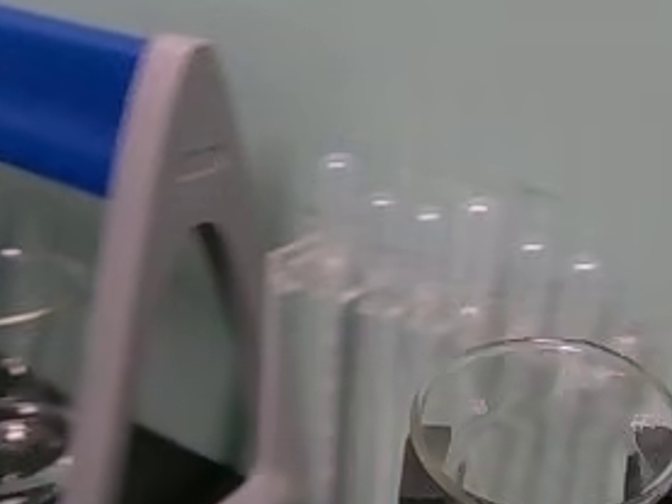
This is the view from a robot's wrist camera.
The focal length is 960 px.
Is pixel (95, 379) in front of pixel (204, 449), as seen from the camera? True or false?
True
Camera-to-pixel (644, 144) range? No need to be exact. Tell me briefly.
37cm, roughly.
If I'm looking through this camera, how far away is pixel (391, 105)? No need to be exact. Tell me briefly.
45cm from the camera.
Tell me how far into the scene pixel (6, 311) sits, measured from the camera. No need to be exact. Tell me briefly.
About 58cm from the camera.
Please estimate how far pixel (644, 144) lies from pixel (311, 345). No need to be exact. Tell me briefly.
About 17cm.
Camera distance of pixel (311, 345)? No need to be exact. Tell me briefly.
Its depth is about 44cm.
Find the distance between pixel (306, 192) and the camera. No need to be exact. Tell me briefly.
Maybe 50cm.
